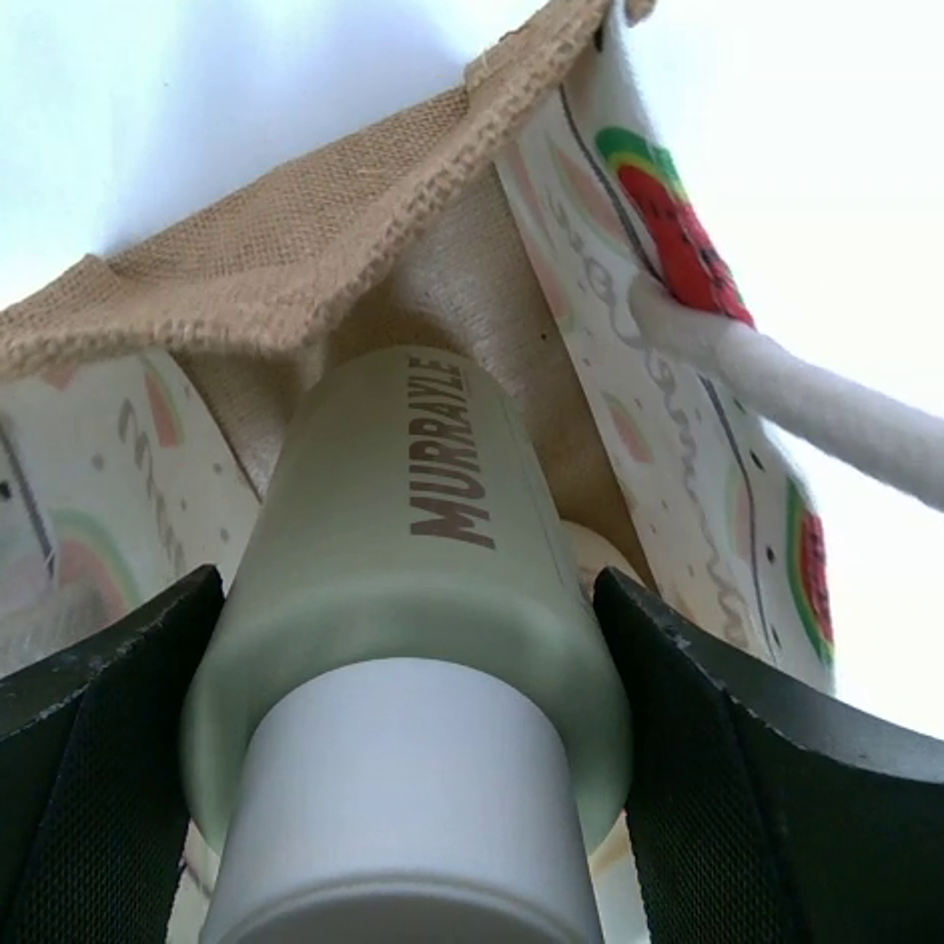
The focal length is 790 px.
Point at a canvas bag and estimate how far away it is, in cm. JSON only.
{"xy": [385, 237], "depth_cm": 10.7}
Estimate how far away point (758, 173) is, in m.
0.254
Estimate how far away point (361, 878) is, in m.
0.078
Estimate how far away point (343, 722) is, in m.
0.094
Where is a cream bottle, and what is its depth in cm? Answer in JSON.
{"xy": [403, 744], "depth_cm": 9.1}
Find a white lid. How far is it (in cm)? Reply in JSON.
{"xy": [403, 812], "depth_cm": 8.4}
